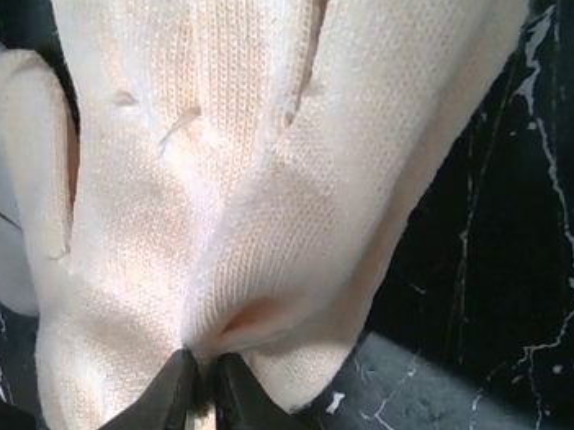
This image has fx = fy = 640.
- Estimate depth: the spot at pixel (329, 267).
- 13.1 cm
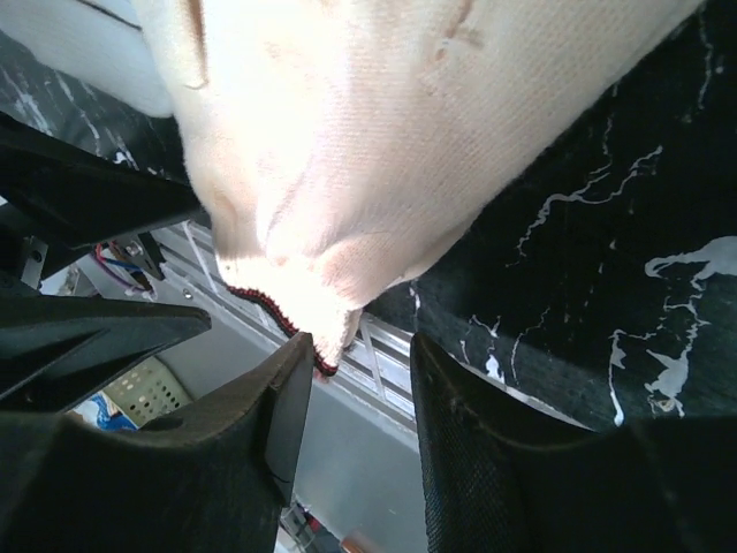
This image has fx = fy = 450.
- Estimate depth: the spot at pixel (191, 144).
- 16.1 cm
